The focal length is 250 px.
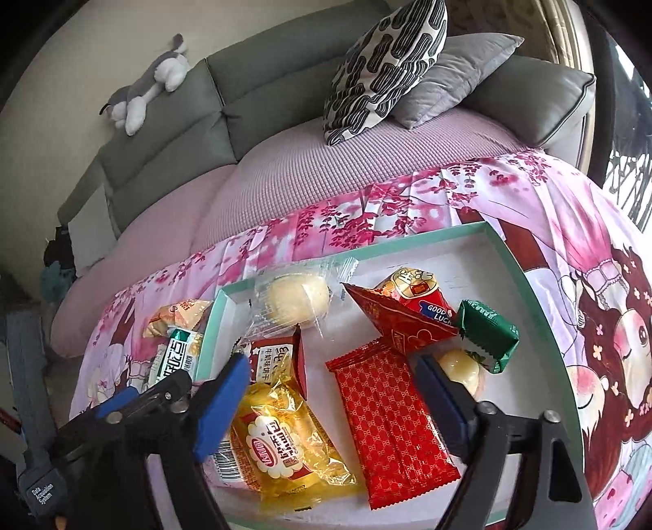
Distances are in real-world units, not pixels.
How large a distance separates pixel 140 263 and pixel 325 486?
67.8 centimetres

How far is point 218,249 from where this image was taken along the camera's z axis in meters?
0.386

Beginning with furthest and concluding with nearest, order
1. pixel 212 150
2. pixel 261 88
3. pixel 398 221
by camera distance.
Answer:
pixel 212 150 > pixel 261 88 > pixel 398 221

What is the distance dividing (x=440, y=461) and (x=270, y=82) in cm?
108.1

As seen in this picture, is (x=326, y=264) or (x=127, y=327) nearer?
(x=326, y=264)

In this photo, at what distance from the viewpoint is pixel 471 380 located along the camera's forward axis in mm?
125

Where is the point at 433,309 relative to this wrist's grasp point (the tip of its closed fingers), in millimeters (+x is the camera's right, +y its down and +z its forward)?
(58, -24, 7)

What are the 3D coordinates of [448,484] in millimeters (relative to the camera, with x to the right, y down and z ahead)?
(78, 130, 114)

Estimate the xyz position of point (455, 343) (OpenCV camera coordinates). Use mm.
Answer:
(71, 32, 129)

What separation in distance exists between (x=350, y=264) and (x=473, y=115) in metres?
0.481

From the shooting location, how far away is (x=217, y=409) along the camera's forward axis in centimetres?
7.3

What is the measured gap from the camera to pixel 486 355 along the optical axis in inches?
4.43

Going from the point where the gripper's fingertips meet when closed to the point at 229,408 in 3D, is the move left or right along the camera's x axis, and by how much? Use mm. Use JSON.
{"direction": "left", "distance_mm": 39}

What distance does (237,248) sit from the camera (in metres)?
0.362

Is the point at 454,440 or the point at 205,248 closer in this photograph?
the point at 454,440

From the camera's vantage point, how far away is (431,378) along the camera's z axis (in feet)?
0.279

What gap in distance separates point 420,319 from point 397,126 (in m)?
0.451

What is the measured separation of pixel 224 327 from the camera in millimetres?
257

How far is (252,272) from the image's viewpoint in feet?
1.008

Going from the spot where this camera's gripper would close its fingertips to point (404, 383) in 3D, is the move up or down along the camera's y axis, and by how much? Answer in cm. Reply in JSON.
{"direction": "down", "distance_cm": 3.0}

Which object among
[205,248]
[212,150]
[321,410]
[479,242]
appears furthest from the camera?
[212,150]

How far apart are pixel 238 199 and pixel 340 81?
343 millimetres

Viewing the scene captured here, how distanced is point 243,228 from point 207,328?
0.772 feet

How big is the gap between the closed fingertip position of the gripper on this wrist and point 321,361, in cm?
7.9

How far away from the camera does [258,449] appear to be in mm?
125

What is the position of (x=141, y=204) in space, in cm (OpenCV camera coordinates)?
(-86.7, -38.1, 86.1)

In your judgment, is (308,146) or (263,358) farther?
(308,146)
